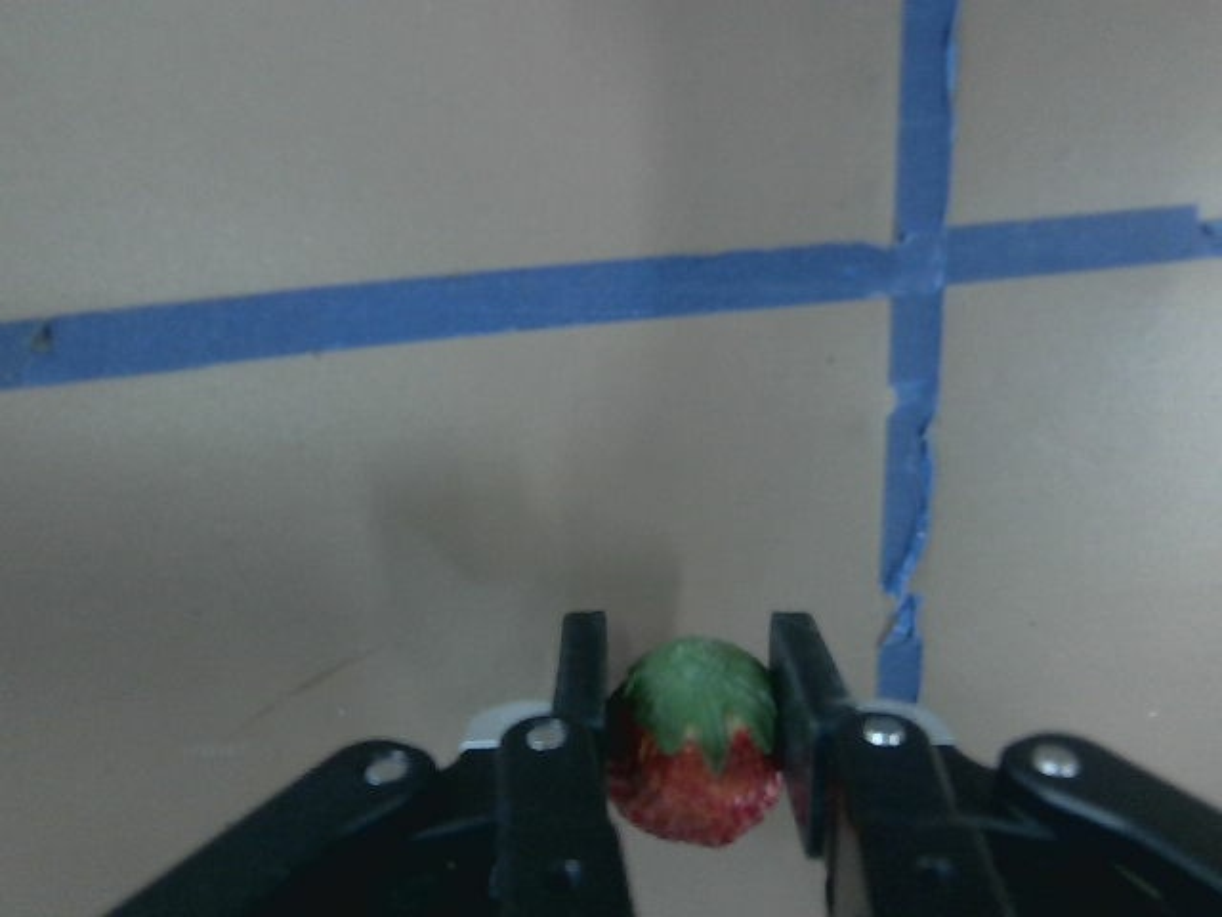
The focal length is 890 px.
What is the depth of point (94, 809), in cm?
15.4
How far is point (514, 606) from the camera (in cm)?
15.7
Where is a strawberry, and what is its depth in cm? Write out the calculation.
Pixel: (694, 778)
Edge pixels: (694, 639), (694, 843)
Size in the image = 843 − 639 = 204 px
Actual size ≈ 3.0 cm
Distance from the camera = focal length × actual size / size in the image = 890 × 3.0 / 204 = 13.1 cm
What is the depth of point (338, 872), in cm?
9.4
